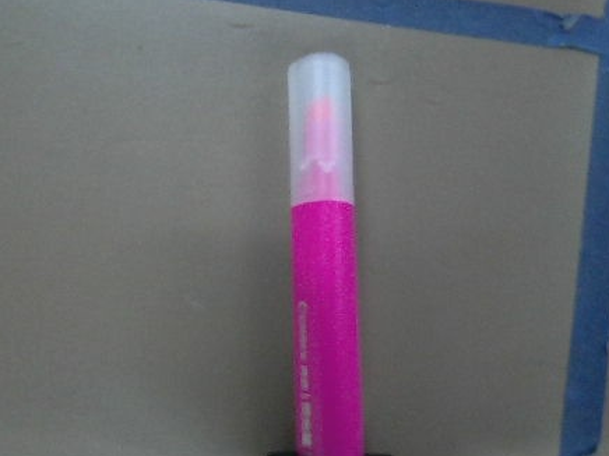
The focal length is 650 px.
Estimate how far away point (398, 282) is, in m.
0.162
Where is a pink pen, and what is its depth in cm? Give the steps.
Position in the image: (324, 236)
Edge pixels: (295, 327), (357, 325)
Size in pixels = √((357 - 295)² + (327 - 325)²) = 62 px
Actual size ≈ 1.4 cm
Distance from the camera = focal length × actual size / size in pixels = 650 × 1.4 / 62 = 14.7 cm
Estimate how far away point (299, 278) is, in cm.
15.2
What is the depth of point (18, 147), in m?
0.165
